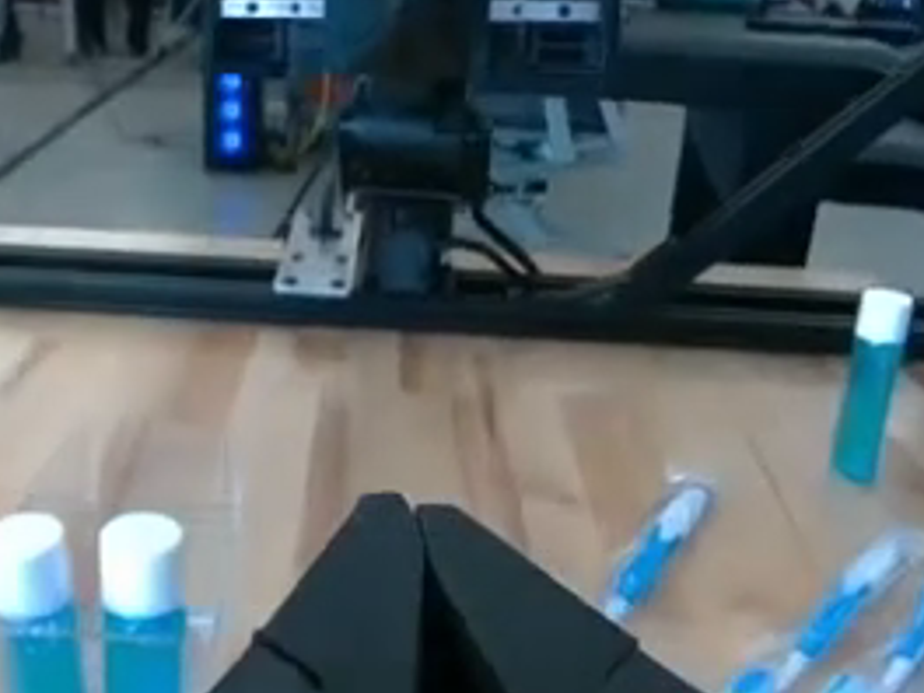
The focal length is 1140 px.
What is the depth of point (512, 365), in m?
0.636
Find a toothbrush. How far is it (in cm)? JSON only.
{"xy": [869, 582], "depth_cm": 43.3}
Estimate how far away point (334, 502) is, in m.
0.482
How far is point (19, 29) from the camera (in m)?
4.378
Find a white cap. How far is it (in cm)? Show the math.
Pixel: (138, 547)
Opposite edges: (141, 512), (141, 617)
Apparent size = 617 − 512 = 105 px
Actual size ≈ 2.7 cm
Distance from the camera = focal length × actual size ÷ apparent size = 1140 × 2.7 ÷ 105 = 29.3 cm
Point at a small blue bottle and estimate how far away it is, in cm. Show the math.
Pixel: (883, 306)
Opposite edges: (852, 479), (889, 290)
Apparent size = √((889 − 852)² + (479 − 290)²) = 193 px
Actual size ≈ 8.9 cm
Distance from the camera = focal length × actual size ÷ apparent size = 1140 × 8.9 ÷ 193 = 52.6 cm
